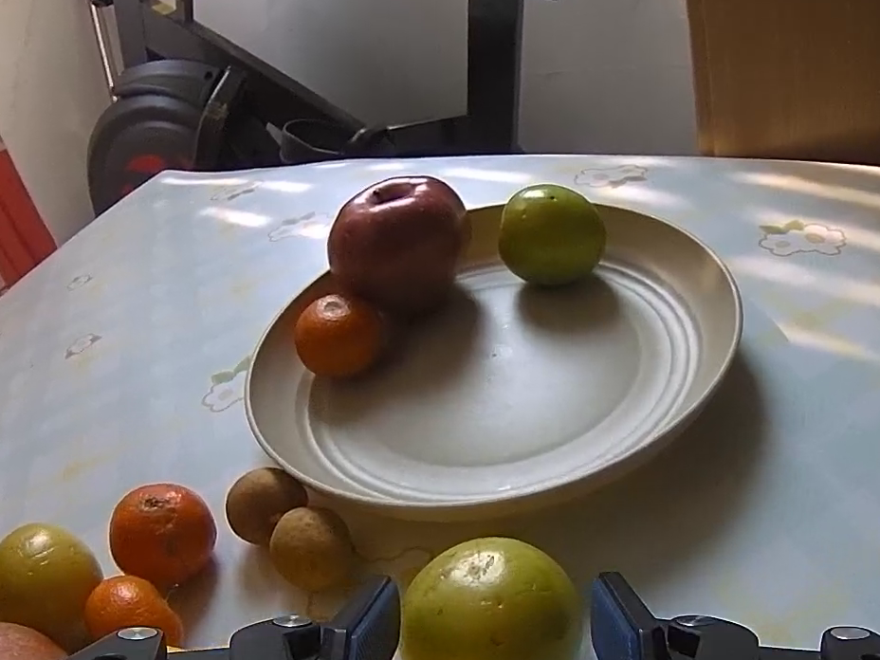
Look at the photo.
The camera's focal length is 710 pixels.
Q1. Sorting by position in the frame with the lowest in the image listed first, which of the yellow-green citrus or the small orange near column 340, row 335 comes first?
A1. the yellow-green citrus

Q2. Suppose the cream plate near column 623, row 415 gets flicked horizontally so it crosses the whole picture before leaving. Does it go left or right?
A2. left

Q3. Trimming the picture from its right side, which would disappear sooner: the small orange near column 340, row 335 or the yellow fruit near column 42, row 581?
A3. the small orange

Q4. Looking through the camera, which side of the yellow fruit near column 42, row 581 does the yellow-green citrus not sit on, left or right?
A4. left

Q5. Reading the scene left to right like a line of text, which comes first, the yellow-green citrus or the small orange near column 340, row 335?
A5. the small orange

